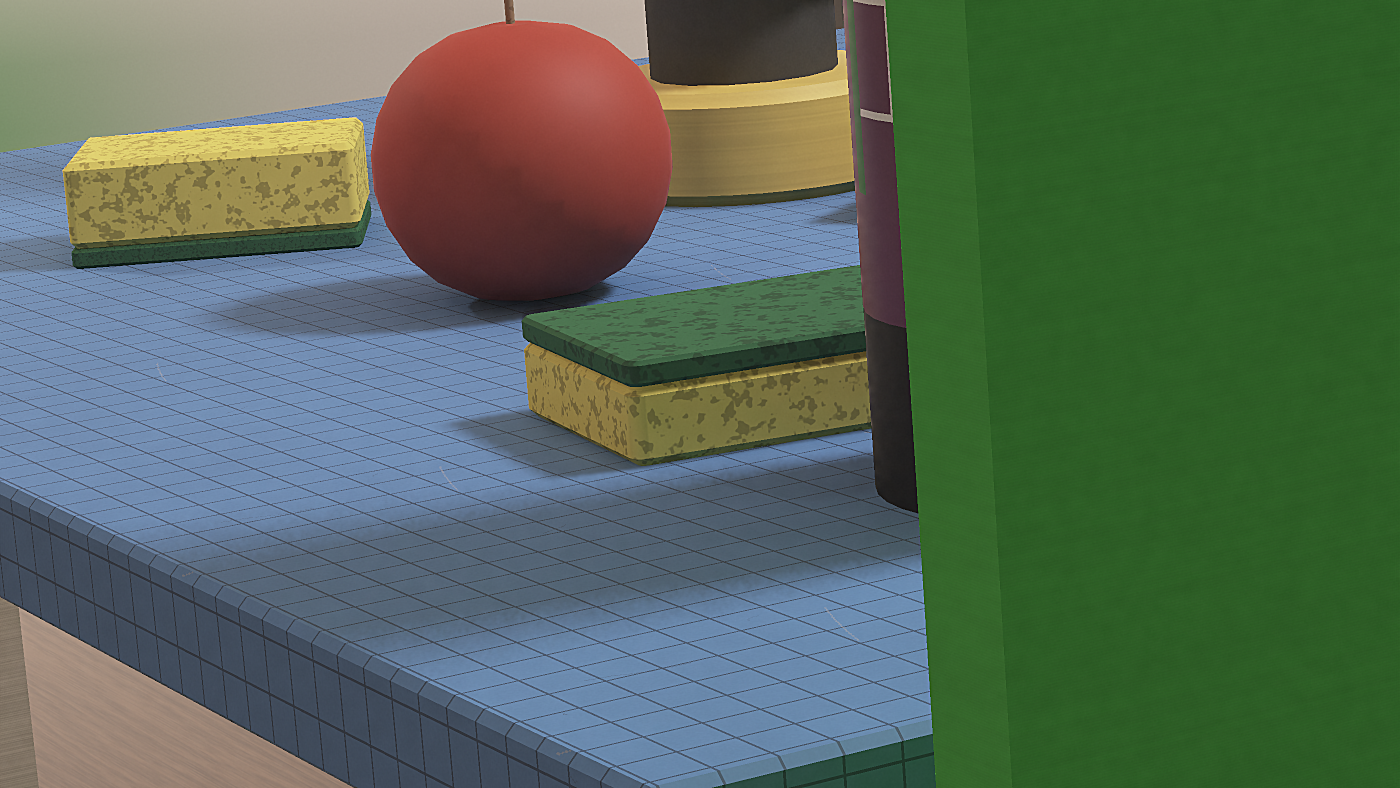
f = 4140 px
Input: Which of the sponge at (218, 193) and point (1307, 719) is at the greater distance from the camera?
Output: The sponge at (218, 193)
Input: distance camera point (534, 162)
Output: 109.9 centimetres
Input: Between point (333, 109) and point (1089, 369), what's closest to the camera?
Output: Point (1089, 369)
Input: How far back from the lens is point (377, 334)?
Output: 111.0 centimetres
